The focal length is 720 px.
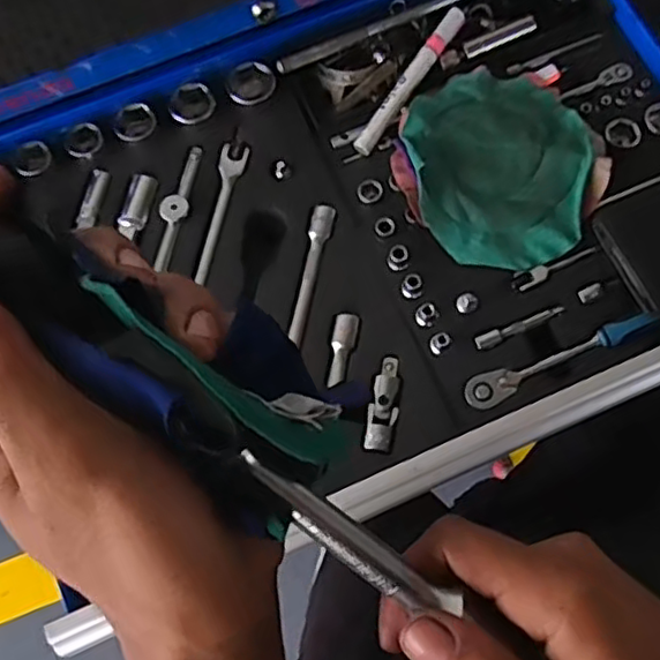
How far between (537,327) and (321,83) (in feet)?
0.925

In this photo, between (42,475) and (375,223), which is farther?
(375,223)

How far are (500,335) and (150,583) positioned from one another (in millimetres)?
382

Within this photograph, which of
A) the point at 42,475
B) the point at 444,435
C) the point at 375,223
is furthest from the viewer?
the point at 375,223

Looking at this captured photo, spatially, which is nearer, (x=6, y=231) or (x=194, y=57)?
(x=6, y=231)

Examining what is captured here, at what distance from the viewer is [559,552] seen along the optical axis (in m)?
0.254

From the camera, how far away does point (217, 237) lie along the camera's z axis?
59.5 cm

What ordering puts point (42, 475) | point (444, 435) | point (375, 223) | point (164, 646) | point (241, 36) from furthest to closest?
point (241, 36)
point (375, 223)
point (444, 435)
point (164, 646)
point (42, 475)

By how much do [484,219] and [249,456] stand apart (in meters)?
0.375

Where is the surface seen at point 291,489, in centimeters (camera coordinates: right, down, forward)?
(-1.3, 5.3, 23.9)

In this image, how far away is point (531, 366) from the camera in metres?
0.535

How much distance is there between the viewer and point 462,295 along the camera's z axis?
54.8 cm

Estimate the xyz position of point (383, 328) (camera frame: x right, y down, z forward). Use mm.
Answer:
(41, -1, 551)

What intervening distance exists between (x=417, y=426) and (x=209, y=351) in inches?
12.97

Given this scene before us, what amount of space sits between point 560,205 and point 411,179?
12.1cm

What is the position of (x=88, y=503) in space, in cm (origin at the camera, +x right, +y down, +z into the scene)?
(-6.6, 4.7, 19.9)

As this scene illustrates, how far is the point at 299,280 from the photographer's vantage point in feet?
1.882

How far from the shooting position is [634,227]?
51.7 cm

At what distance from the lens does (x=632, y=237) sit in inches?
20.32

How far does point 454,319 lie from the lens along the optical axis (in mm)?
544

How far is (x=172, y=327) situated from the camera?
212 millimetres

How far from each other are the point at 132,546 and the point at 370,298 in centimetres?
37.6
